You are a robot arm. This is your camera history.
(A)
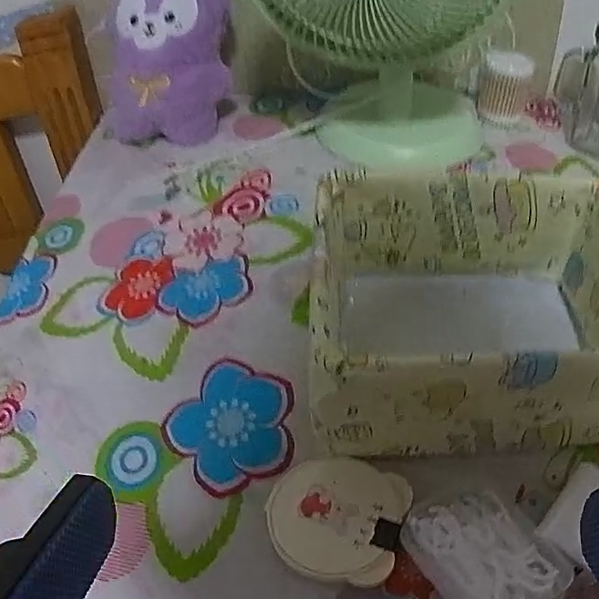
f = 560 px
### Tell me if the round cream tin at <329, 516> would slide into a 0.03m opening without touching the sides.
no

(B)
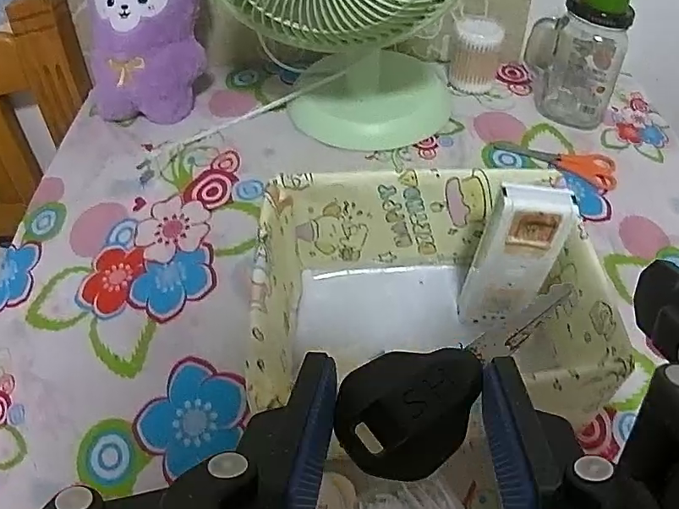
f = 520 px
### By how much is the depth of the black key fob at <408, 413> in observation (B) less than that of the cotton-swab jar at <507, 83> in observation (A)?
0.430m

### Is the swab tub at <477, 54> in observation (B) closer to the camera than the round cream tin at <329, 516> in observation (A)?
no

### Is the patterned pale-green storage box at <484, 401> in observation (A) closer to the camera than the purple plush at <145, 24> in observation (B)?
yes

